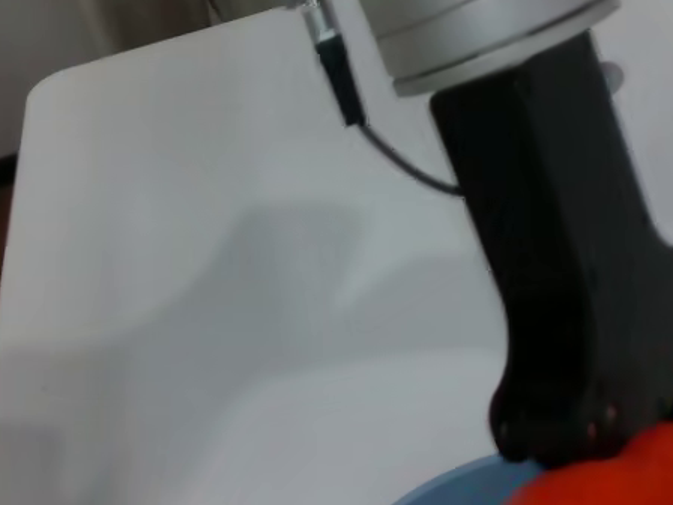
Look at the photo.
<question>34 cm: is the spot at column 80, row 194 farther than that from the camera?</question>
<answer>yes</answer>
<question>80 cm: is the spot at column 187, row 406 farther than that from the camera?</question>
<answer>no</answer>
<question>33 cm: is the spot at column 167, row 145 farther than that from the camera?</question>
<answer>yes</answer>
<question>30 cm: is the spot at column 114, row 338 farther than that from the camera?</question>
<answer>yes</answer>
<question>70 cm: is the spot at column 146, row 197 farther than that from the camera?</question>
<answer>no</answer>
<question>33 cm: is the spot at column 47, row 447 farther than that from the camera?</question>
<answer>yes</answer>
